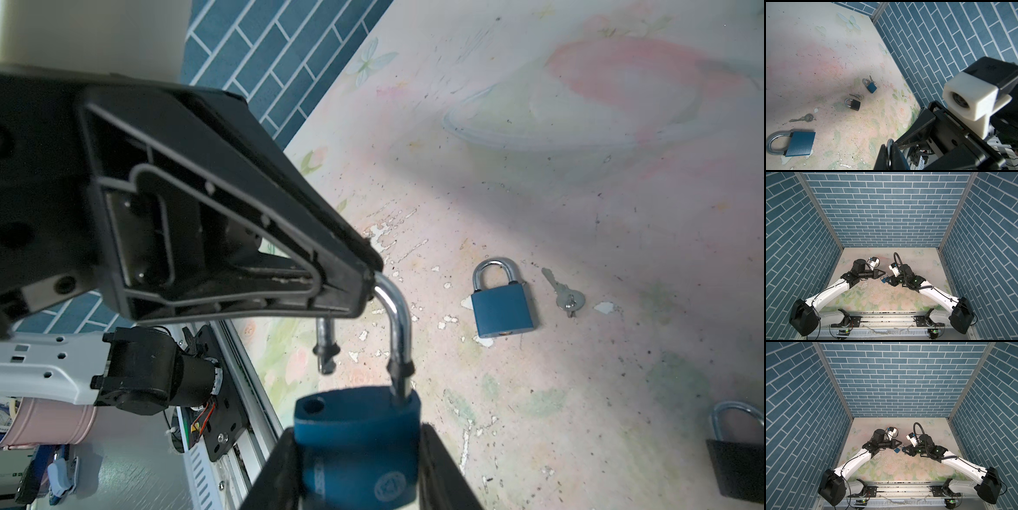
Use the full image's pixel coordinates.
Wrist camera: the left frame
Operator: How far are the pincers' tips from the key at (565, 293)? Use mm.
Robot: approximately 246 mm
